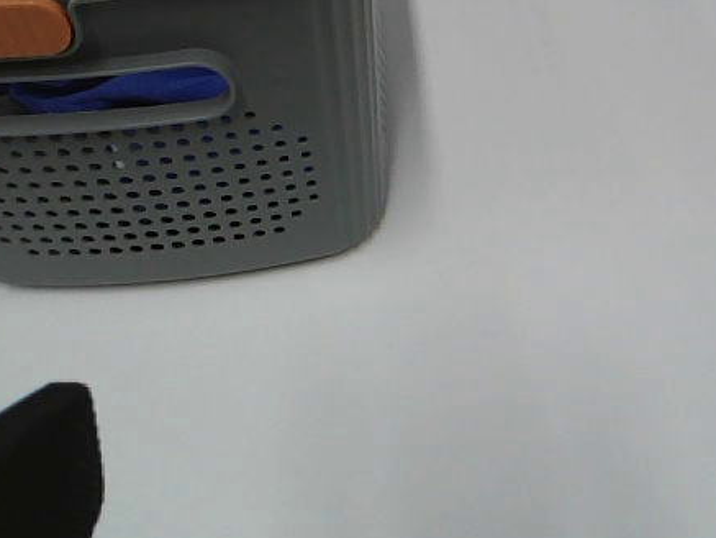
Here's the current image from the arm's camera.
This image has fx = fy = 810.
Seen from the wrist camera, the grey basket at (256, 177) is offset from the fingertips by 7.6 centimetres left.
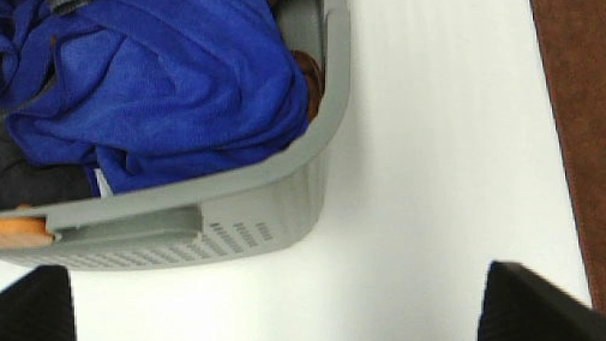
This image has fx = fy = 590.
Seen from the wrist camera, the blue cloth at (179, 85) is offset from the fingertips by 5.8 centimetres left.
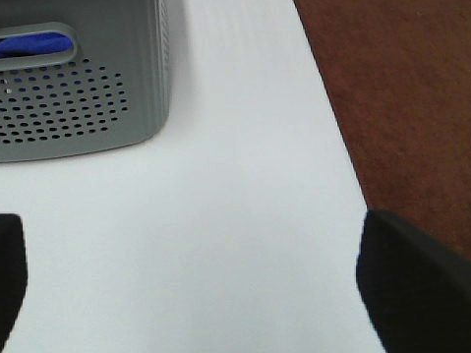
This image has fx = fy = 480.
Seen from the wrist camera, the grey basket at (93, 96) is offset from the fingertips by 7.5 centimetres left.
